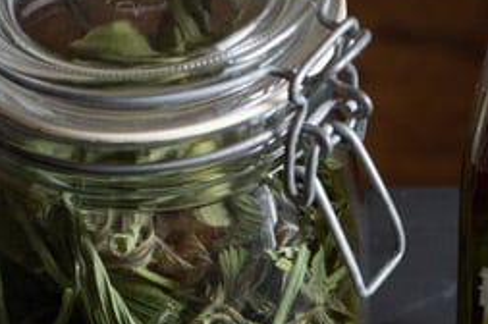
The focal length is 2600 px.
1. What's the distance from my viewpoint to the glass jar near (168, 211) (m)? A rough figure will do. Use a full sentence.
In this image, the depth of the glass jar near (168, 211) is roughly 0.65 metres.
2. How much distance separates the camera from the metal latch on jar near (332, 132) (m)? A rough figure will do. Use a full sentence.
Looking through the camera, the metal latch on jar near (332, 132) is about 0.66 metres away.
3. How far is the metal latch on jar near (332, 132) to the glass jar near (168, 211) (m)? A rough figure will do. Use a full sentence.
In the real scene, the metal latch on jar near (332, 132) and the glass jar near (168, 211) are separated by 0.05 metres, point to point.
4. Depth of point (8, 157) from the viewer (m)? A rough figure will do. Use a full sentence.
Relative to the camera, point (8, 157) sits at a depth of 0.65 metres.
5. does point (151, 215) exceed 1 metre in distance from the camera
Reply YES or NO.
NO.
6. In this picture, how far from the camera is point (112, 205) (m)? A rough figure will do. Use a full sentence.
The distance from the camera to point (112, 205) comes out to 0.65 metres.
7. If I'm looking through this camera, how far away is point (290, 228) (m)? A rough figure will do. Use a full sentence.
Point (290, 228) appears at a camera distance of 0.67 metres.
